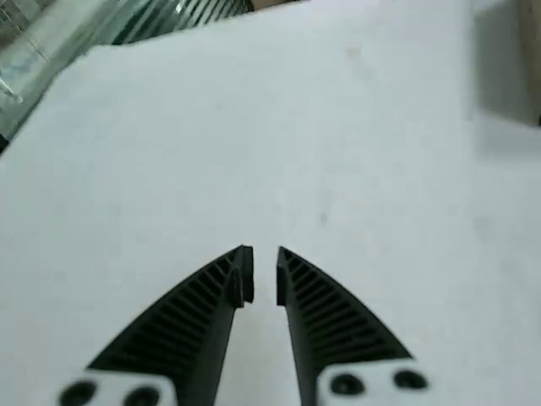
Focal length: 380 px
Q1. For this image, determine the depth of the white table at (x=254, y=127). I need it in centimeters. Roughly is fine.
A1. about 32 centimeters

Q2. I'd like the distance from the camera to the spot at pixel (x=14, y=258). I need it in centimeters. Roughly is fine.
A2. about 32 centimeters

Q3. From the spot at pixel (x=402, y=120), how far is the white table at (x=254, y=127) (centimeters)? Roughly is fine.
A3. about 12 centimeters

